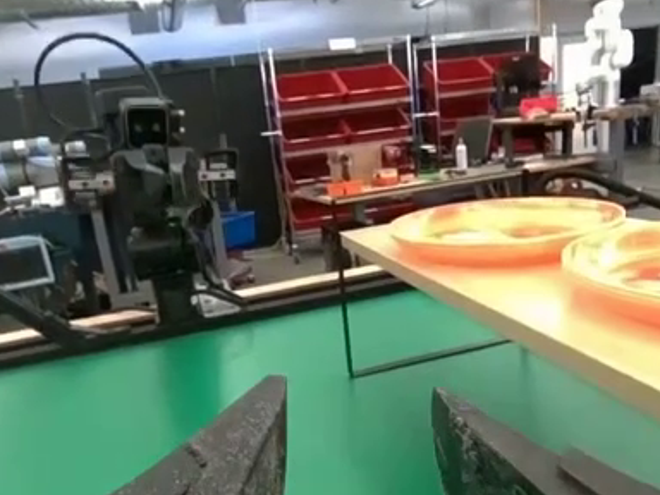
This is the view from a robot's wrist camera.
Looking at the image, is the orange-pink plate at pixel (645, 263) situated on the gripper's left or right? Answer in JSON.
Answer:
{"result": "right"}
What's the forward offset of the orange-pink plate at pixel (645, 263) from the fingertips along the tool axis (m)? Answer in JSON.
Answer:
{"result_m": 0.162}
